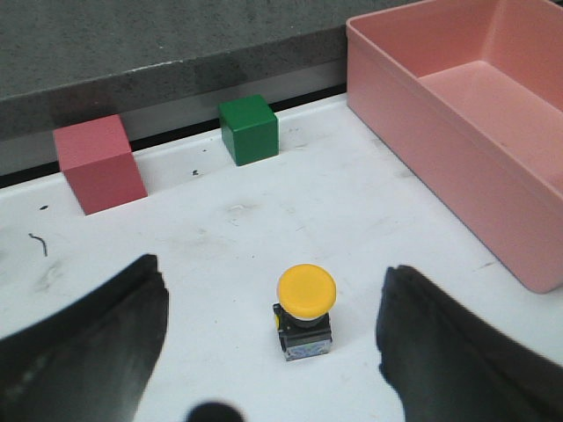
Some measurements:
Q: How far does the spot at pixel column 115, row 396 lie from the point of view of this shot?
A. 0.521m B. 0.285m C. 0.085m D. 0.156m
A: C. 0.085m
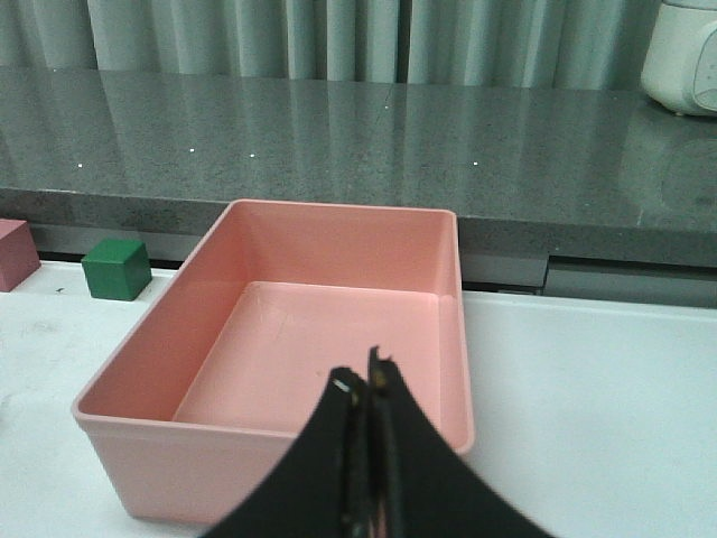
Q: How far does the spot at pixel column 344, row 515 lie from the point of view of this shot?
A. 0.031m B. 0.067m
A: B. 0.067m
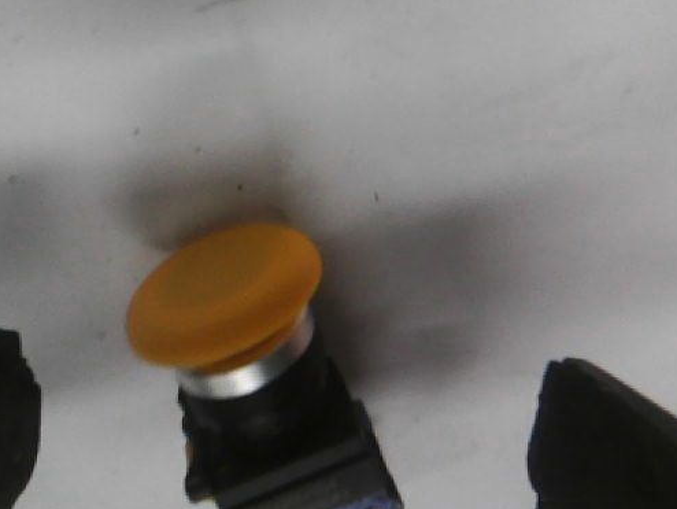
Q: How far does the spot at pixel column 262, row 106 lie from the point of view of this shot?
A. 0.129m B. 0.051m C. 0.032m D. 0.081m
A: A. 0.129m
